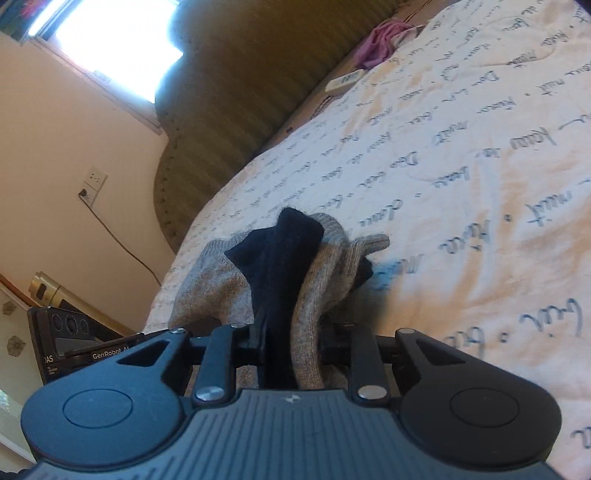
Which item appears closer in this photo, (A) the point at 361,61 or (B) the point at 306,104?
(A) the point at 361,61

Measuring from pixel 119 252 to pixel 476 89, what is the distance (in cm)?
124.8

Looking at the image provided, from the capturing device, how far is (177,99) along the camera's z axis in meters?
0.935

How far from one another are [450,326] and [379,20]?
1601 millimetres

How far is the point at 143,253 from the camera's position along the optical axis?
3.507 ft

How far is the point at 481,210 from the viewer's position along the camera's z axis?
15.1 cm

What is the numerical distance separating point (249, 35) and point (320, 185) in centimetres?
101.8

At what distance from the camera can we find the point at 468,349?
0.117 meters

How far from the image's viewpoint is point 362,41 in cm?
105.5

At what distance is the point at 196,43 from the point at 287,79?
1.429ft

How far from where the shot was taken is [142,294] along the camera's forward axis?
3.538ft

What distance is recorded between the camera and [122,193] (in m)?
0.994

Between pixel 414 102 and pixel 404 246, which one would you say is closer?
pixel 404 246

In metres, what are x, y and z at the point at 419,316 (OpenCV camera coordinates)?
(0.078, 0.042, 0.155)

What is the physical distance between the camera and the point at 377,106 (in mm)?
363

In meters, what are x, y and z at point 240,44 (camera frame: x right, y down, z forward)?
(-0.223, -0.868, 0.925)

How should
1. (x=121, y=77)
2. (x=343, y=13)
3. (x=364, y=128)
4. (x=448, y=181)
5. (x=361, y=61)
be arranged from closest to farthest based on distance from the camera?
(x=448, y=181) < (x=364, y=128) < (x=361, y=61) < (x=121, y=77) < (x=343, y=13)
